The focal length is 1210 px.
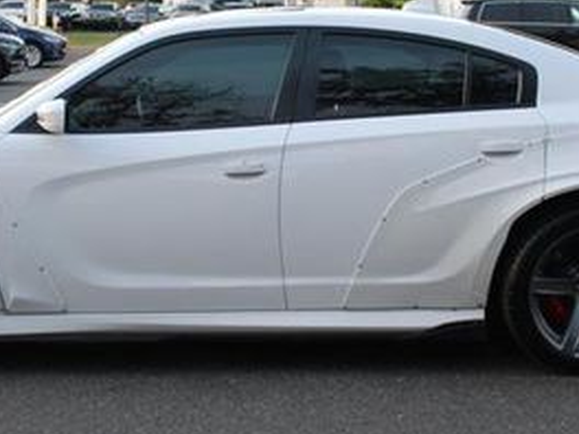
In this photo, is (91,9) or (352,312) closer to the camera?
(352,312)

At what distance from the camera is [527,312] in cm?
519

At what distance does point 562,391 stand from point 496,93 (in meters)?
1.30

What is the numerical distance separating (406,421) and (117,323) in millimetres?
1307

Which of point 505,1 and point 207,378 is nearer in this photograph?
point 207,378

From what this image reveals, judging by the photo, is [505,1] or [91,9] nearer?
[505,1]

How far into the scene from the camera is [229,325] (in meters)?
5.17

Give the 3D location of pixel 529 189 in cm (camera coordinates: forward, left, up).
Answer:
(513, -101, 12)

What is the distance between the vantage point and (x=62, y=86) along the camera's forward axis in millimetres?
5217

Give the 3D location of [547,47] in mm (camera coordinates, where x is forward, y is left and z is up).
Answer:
(5458, -1157, 764)

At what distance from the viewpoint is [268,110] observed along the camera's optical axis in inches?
204

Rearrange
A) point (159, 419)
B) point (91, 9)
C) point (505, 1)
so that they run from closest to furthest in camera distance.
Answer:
point (159, 419)
point (505, 1)
point (91, 9)

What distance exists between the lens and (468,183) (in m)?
5.14

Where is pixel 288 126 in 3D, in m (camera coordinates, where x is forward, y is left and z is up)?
(5.14, 0.00, 0.39)

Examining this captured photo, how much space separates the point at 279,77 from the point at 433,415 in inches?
61.6

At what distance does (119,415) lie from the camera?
15.6ft

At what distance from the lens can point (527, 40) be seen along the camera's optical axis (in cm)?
548

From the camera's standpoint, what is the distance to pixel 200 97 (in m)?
5.23

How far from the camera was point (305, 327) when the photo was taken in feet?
16.9

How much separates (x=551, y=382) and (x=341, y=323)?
3.03ft

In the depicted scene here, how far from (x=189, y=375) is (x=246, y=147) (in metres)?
1.02

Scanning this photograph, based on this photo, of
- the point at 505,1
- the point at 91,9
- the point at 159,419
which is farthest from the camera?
the point at 91,9

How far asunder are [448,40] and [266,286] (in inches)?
52.5
